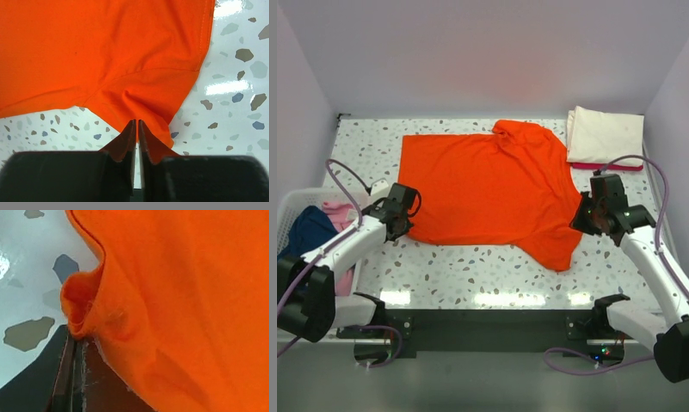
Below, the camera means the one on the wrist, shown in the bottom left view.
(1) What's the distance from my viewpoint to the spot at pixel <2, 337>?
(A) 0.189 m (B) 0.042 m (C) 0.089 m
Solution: A
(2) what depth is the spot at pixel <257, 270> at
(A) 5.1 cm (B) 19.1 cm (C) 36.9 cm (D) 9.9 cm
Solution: B
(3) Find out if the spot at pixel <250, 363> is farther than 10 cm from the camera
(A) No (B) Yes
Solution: B
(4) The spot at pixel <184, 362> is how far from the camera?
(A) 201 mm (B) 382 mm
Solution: A
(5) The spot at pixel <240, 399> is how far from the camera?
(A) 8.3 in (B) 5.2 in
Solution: A
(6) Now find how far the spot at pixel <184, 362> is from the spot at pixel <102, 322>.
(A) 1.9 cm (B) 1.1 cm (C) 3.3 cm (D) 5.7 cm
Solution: D
